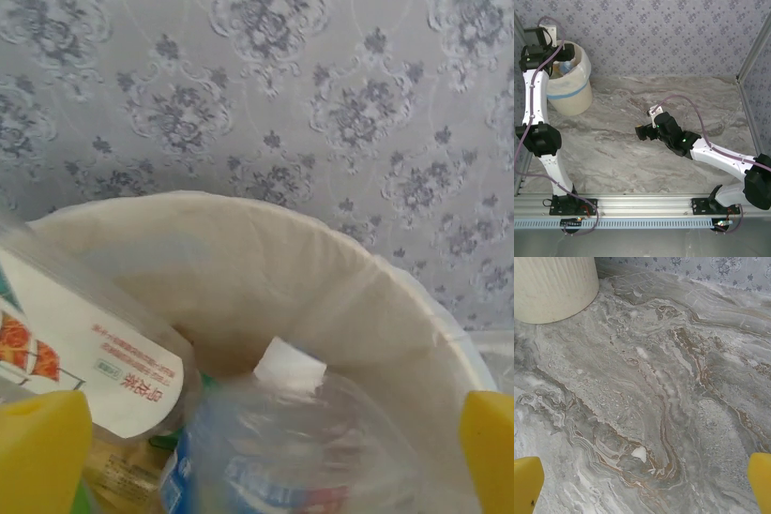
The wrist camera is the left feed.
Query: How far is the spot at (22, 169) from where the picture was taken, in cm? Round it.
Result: 30 cm
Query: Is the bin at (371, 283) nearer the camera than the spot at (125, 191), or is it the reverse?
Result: the bin at (371, 283)
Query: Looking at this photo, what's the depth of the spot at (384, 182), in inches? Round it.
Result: 12 in
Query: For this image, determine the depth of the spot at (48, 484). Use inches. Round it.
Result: 3 in
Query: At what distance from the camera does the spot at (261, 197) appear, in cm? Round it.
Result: 33 cm
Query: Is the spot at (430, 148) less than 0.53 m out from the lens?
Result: yes
